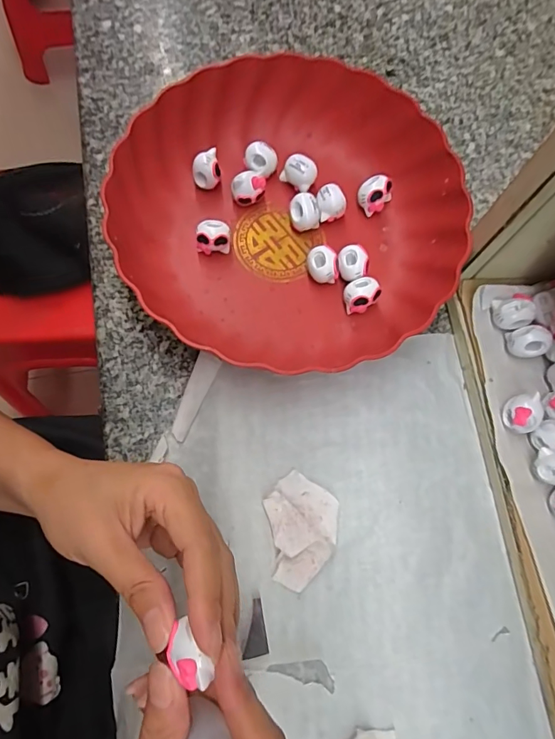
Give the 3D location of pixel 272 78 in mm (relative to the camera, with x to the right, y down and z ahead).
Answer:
(-7, -216, 369)

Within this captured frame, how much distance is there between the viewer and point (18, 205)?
566 millimetres

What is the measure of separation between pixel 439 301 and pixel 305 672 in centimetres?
24.9

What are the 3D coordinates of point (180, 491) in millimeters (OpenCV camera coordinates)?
(-43, 54, 183)

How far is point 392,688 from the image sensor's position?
258mm

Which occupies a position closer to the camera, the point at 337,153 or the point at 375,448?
the point at 375,448

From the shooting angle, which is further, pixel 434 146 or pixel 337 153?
pixel 337 153

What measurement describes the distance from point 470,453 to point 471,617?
4.17 inches

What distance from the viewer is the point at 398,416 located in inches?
12.54

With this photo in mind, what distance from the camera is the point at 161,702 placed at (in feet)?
0.495

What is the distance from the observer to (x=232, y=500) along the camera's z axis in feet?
0.937

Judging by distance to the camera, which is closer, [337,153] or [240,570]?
[240,570]

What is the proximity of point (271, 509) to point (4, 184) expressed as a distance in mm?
531

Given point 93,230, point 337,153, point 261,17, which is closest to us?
point 93,230

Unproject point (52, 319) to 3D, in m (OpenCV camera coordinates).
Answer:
(-0.312, -0.063, 0.592)

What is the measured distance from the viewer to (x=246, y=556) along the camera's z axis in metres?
0.273

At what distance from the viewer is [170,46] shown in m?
0.426

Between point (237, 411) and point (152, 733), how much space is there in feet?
0.638

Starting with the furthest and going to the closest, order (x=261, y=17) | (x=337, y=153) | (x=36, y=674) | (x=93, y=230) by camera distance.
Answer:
(x=261, y=17), (x=337, y=153), (x=93, y=230), (x=36, y=674)

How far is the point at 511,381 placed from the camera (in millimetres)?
324

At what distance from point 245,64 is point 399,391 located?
267 millimetres

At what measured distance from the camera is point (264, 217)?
1.202ft

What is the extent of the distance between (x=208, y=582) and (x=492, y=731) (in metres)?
0.227
